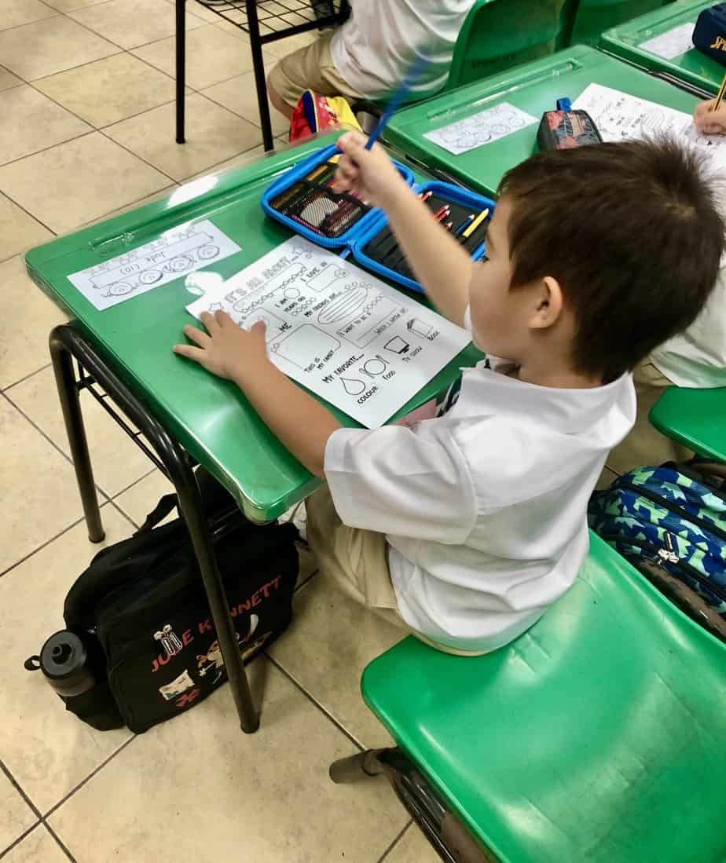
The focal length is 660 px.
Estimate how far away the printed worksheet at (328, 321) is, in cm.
84.7
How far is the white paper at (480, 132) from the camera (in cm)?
123.7
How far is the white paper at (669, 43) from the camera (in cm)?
159.7
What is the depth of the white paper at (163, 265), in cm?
89.2
